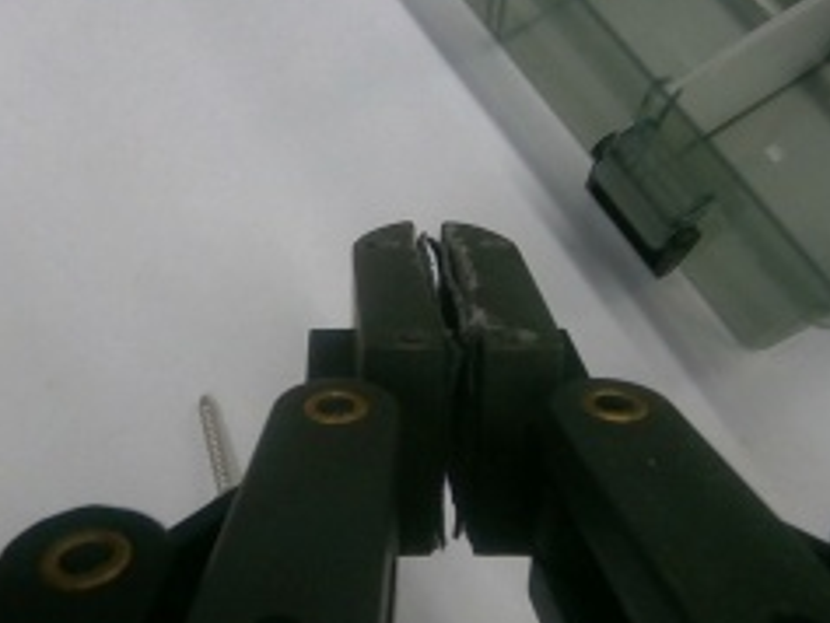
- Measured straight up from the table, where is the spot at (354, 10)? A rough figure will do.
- 0.00 m
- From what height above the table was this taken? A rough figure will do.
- 0.17 m
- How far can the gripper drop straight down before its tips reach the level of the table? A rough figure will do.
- 0.06 m
